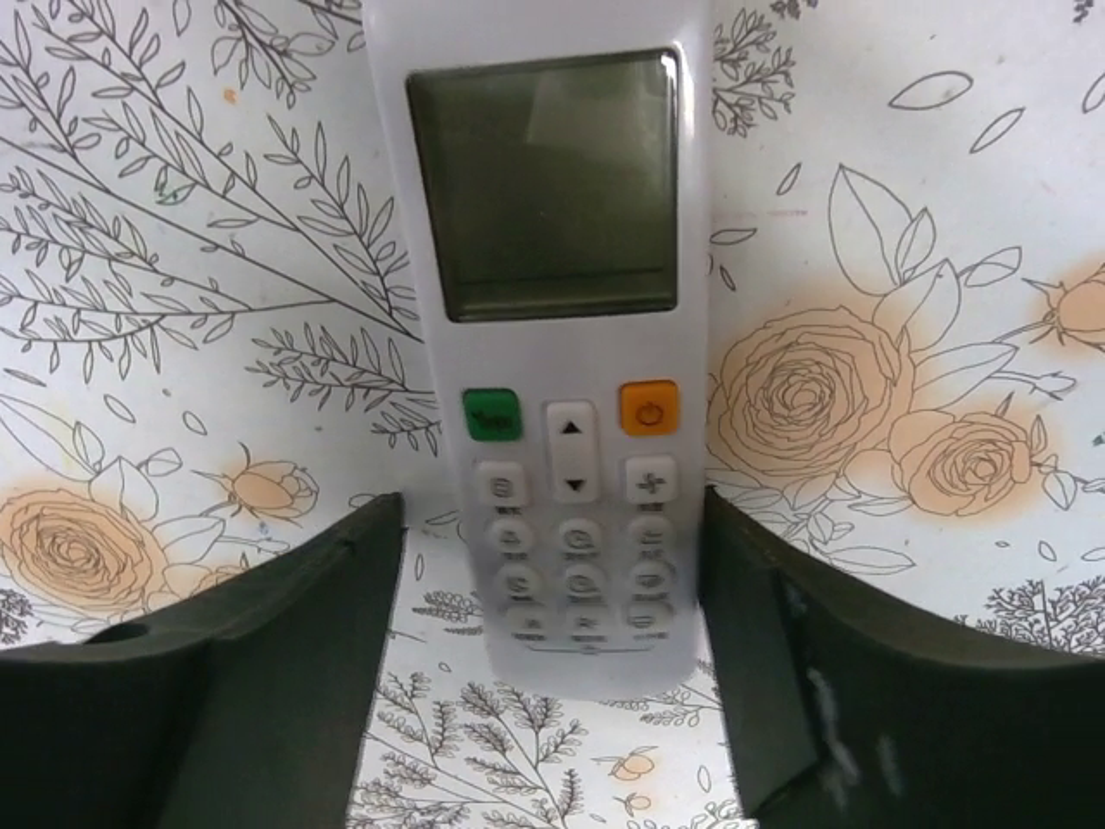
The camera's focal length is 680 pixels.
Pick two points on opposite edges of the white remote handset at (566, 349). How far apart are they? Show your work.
True span ≈ 4.5 cm
Endpoints: (429, 349), (705, 349)
Apparent span = 705 − 429 = 276 px
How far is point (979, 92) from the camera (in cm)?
10.7
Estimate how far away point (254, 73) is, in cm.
10.8
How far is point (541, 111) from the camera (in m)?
0.093
